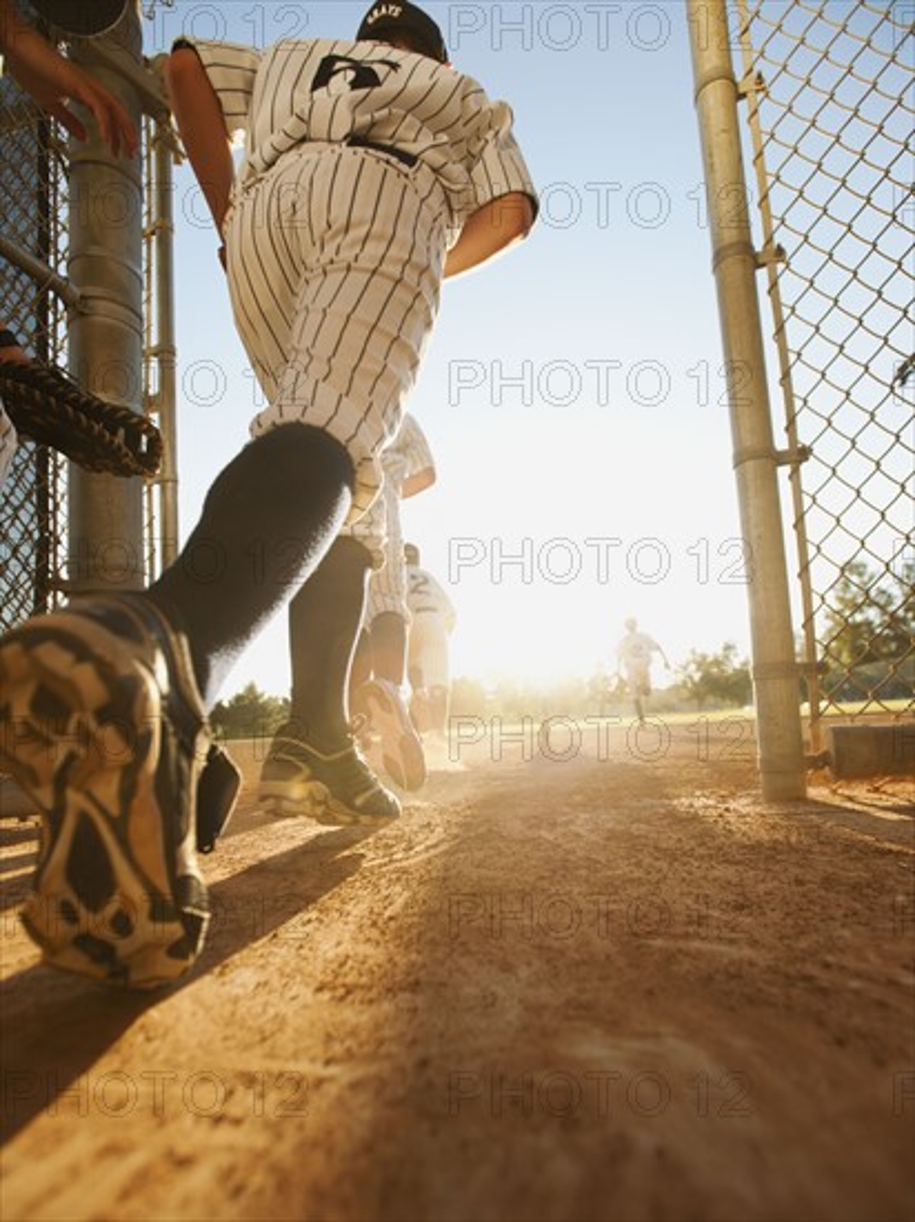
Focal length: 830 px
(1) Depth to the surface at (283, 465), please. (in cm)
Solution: ~91.5 cm
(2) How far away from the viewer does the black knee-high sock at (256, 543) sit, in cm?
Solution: ~86.1 cm
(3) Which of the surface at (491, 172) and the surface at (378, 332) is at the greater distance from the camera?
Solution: The surface at (491, 172)
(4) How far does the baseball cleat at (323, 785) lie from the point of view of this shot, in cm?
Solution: ~122.4 cm
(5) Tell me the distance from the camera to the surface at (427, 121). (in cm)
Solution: ~122.1 cm
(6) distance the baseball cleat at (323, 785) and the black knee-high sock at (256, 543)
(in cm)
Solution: ~48.9 cm
